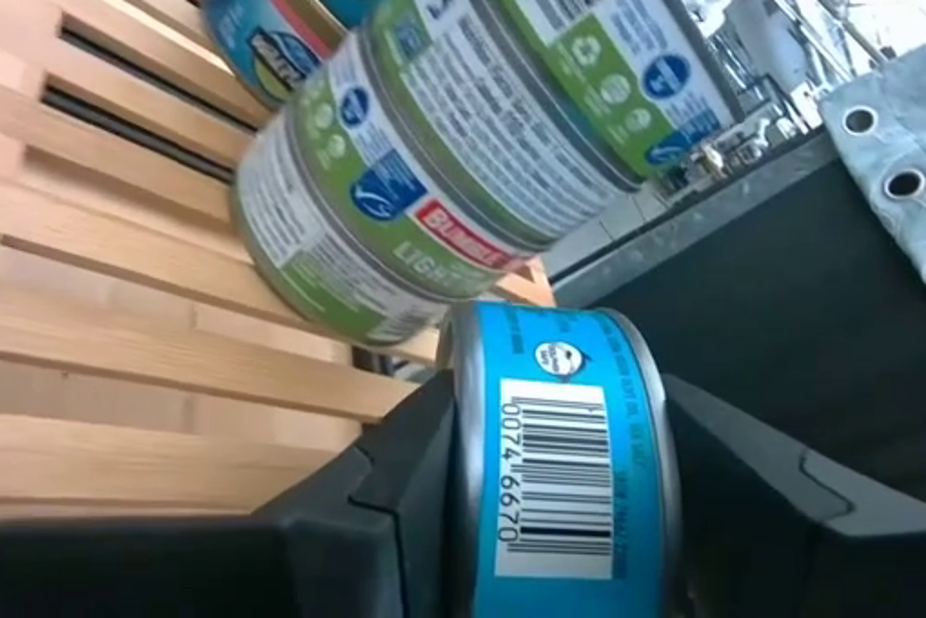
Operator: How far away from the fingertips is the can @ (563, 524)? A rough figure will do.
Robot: about 3 centimeters
